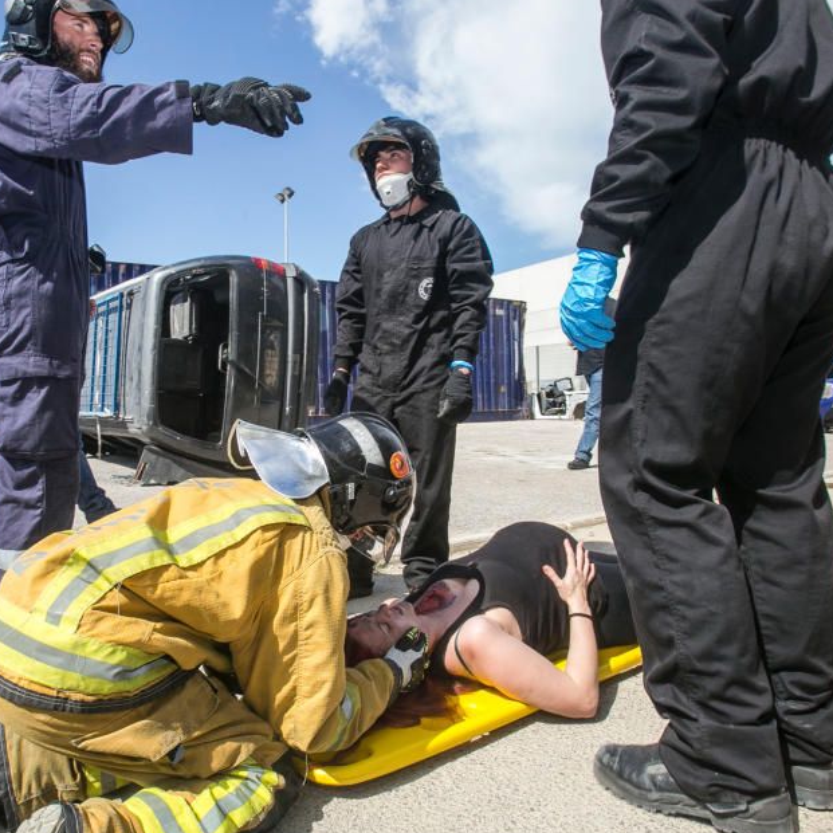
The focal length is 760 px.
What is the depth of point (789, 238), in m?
1.089
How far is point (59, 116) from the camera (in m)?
1.490
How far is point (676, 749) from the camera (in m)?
1.148
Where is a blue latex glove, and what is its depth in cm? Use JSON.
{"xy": [589, 299], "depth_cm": 120.7}
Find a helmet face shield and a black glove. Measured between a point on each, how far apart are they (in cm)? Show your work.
Helmet face shield: at (279, 459), depth ≈ 124.2 cm
Black glove: at (248, 105), depth ≈ 147.1 cm
Offset across the image ≈ 68.2 cm
Depth offset = 147.1 − 124.2 = 22.9 cm
Straight-line distance = √(offset across the image² + depth offset²) = √(68.2² + 22.9²) = 71.9 cm
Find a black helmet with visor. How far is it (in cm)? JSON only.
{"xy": [341, 470], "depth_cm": 125.6}
